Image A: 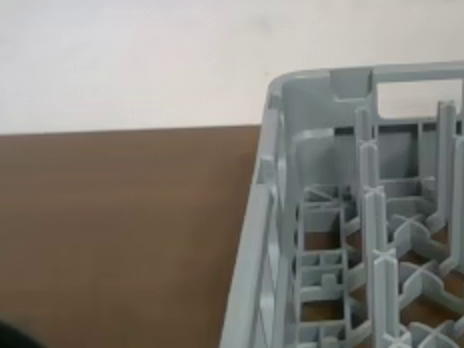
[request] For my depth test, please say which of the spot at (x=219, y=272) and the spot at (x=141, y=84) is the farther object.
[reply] The spot at (x=141, y=84).
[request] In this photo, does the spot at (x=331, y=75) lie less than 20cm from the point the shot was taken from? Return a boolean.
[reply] False
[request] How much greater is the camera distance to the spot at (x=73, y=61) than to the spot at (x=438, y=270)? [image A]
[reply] 28.1cm.
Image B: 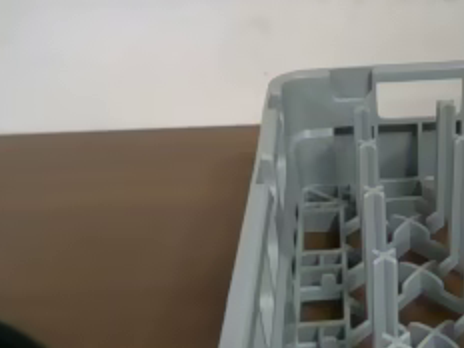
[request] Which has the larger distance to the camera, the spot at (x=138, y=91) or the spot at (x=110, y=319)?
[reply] The spot at (x=138, y=91).
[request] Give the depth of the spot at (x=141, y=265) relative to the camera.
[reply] 45.7cm.
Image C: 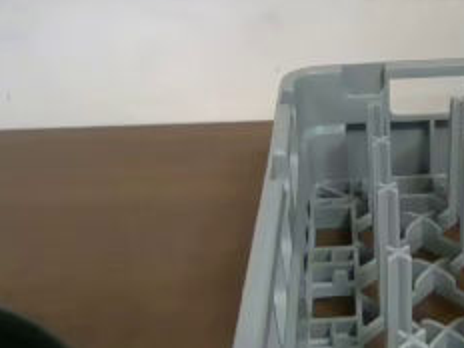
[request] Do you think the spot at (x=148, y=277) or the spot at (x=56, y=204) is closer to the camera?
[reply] The spot at (x=148, y=277).
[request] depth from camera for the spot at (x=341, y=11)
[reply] 57.8cm.
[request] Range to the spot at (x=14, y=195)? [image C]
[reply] 57.0cm.
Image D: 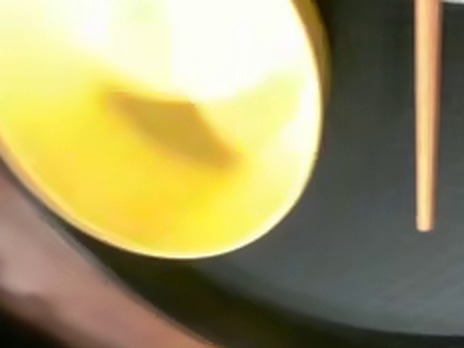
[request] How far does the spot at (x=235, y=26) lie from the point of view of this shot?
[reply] 23.7cm.
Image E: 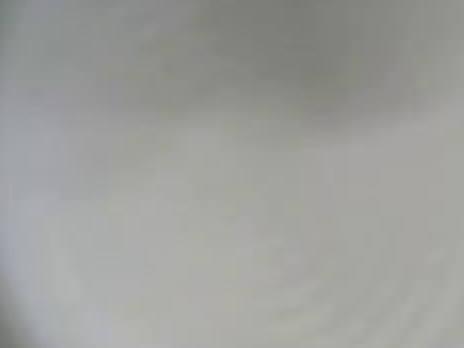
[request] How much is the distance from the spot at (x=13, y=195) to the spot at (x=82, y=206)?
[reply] 1.9cm.
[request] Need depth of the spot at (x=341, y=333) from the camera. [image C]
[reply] 33.7cm.
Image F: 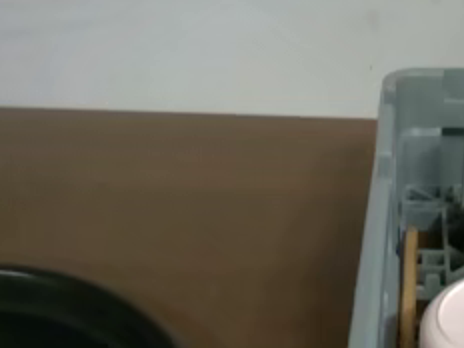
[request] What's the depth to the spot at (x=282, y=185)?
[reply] 52.4cm.
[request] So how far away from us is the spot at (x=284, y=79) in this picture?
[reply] 63.2cm.
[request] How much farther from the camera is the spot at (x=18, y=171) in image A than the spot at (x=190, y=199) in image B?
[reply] 8.8cm.
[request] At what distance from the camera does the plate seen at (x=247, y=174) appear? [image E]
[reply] 16.4cm.
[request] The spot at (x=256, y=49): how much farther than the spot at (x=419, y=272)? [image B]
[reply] 25.6cm.
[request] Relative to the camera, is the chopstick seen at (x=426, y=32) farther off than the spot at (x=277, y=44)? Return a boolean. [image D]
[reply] False
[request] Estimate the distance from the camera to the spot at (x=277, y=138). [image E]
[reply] 16.1cm.
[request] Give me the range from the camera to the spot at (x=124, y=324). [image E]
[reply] 17.4cm.
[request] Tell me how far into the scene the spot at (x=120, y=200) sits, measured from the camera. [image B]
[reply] 54.4cm.
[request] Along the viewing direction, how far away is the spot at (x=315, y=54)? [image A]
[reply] 60.1cm.
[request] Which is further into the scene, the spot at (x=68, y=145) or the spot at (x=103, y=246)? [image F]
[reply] The spot at (x=68, y=145).
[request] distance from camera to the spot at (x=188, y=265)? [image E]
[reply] 16.9cm.
